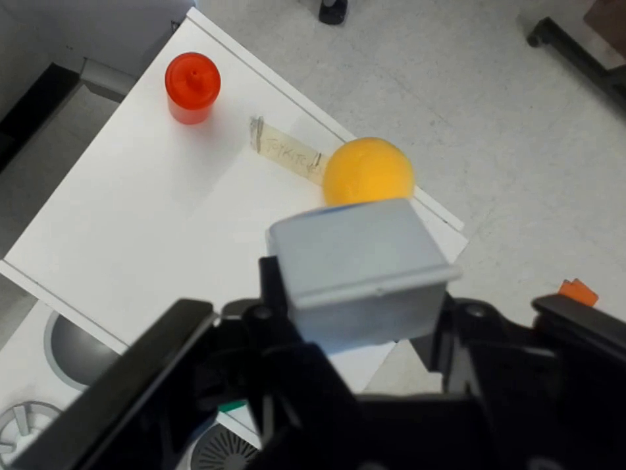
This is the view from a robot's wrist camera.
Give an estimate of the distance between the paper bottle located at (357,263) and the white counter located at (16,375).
0.757 m

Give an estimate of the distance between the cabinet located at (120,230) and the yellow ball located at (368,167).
0.196 m

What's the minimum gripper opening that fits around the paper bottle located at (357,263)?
0.047 m

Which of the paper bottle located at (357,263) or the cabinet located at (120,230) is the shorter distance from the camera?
The paper bottle

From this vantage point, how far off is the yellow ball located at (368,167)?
0.343 m

